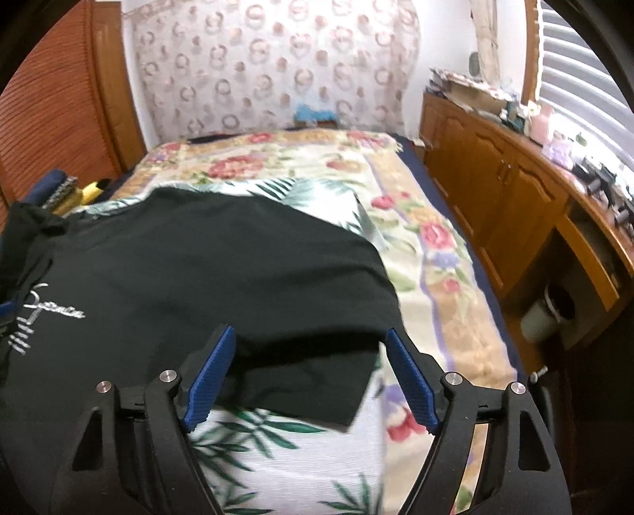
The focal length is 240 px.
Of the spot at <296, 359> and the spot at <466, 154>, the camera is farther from the spot at <466, 154>.
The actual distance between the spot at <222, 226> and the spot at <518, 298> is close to 130.8 centimeters.
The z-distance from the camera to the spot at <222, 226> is 22.6 centimeters.
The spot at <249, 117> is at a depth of 169.2 centimeters.
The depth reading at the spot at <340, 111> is 163.7 centimeters.
